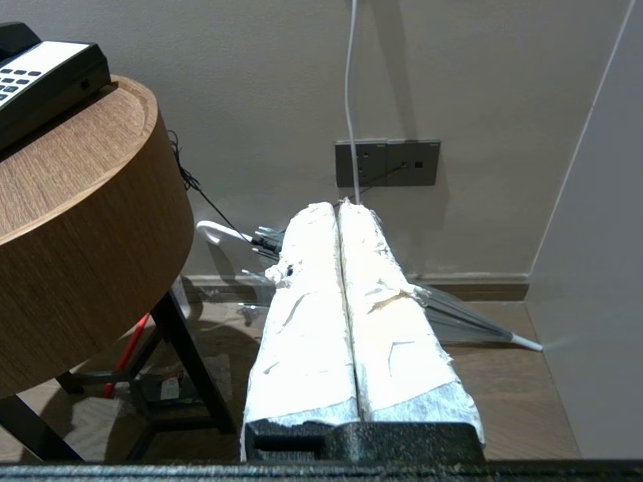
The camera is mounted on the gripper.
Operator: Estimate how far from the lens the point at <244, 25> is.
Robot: 60.0 cm
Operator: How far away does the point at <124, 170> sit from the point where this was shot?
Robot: 37.6 cm
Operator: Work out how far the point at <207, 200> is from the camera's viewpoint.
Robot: 82.7 cm
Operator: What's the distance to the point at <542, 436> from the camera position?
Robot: 75.9 cm
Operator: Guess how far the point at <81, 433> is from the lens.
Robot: 78.6 cm
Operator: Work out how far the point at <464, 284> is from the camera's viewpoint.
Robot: 95.4 cm
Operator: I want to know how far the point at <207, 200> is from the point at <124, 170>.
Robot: 45.4 cm
